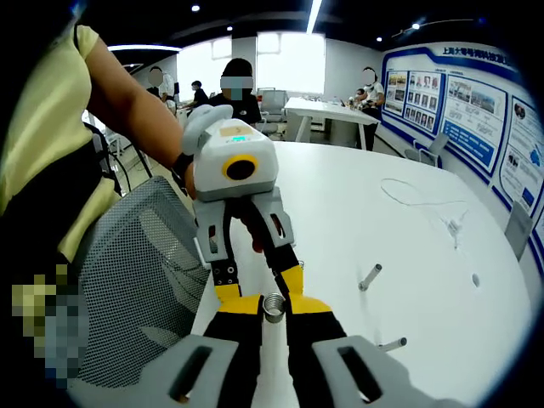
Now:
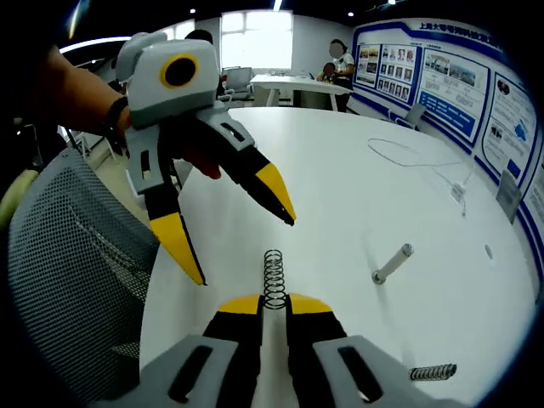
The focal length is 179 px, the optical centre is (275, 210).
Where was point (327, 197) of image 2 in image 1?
[337, 228]
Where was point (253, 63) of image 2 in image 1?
[287, 86]
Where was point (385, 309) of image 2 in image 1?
[364, 307]
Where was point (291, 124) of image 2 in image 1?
[318, 161]
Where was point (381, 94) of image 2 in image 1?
[408, 123]
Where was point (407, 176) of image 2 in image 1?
[408, 213]
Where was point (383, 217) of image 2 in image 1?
[376, 246]
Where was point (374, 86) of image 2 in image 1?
[401, 114]
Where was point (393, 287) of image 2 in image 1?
[374, 293]
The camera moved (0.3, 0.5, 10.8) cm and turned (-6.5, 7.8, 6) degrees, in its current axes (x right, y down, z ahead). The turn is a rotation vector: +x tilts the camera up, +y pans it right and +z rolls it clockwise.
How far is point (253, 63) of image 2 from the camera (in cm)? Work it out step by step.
Same point in image 1: (287, 86)
Lens distortion: too large to triangulate
Depth ≈ 311.3 cm
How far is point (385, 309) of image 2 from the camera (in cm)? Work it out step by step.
Same point in image 1: (364, 307)
Lens distortion: too large to triangulate
Depth ≈ 13.3 cm
